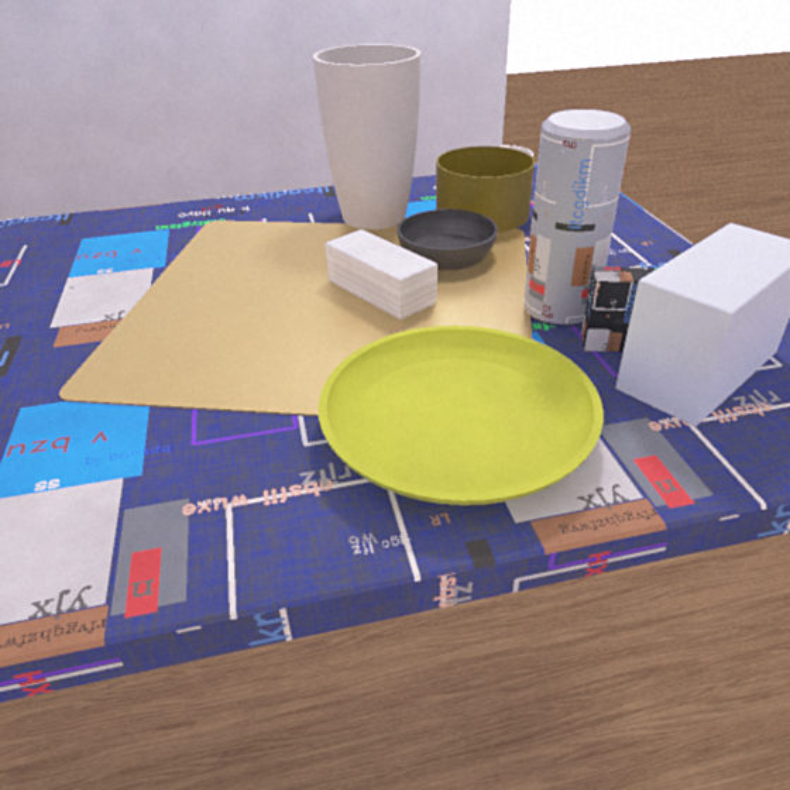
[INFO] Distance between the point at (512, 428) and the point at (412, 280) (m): 0.148
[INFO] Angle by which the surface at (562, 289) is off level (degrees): 90
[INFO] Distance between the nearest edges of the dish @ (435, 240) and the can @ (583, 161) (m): 0.059
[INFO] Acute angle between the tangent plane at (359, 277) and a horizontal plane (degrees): 90
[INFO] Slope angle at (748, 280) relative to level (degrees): 0
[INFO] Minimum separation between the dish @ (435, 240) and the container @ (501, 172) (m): 0.006
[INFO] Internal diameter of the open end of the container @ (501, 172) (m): 0.087
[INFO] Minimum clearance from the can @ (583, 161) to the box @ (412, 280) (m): 0.064
